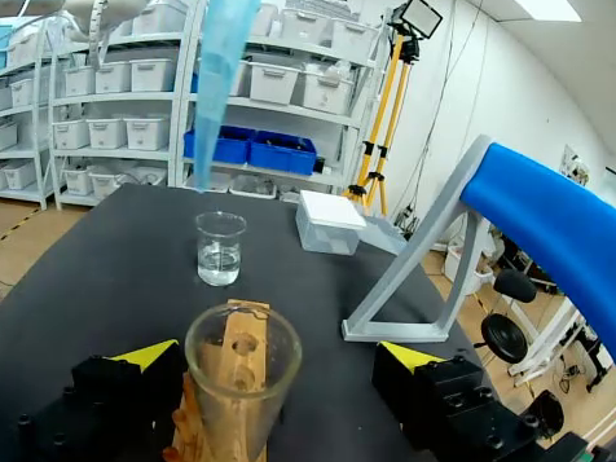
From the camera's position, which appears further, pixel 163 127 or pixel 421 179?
pixel 421 179

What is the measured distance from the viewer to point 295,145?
2.027 metres

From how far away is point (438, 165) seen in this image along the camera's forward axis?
2.395 meters

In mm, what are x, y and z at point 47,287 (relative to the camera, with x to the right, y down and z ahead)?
(-351, 71, 236)

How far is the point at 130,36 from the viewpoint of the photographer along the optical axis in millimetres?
1151

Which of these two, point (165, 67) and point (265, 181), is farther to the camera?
point (265, 181)

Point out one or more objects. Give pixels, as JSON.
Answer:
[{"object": "test tube", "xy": [242, 388]}]

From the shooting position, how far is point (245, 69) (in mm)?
1390

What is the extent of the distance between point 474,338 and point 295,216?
1.658 metres

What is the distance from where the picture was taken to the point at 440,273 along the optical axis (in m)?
2.167

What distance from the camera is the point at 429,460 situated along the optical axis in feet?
0.591

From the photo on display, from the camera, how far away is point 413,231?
265.7 centimetres

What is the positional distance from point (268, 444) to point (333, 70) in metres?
1.581

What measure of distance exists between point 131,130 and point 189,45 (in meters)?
0.699

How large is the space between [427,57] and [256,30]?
1.525m

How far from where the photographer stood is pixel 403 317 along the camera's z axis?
380 mm

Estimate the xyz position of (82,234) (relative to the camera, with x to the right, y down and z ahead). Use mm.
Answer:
(-389, -1, 355)

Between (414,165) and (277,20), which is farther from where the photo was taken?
(414,165)
